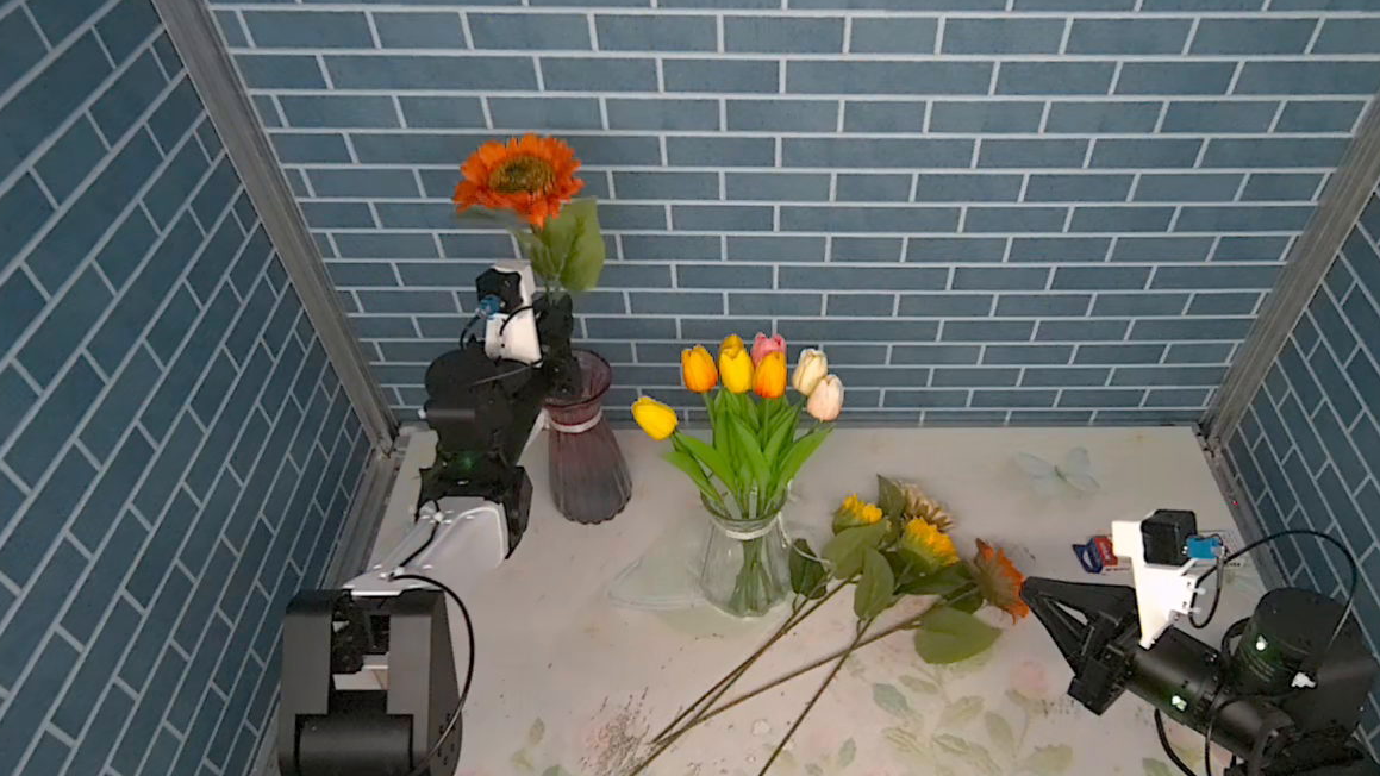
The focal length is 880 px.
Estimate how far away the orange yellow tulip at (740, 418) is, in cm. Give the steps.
Edge pixels: (733, 333), (747, 502)
Physical size ~ 18.2 cm
Apparent size = sqrt((747 - 733)**2 + (502 - 333)**2) = 170 px
Depth = focal length * physical size / apparent size = 880 * 18.2 / 170 = 94.2 cm
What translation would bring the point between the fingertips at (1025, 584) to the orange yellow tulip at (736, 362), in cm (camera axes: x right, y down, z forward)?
-23.5, -20.3, 17.1
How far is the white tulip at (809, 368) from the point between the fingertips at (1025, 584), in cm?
31.2
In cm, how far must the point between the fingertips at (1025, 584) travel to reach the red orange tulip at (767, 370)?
31.9
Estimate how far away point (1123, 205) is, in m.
1.011
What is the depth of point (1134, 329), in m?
1.149
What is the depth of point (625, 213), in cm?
101.9
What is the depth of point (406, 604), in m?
0.543
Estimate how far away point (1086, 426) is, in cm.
128.0
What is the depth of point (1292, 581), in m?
1.122
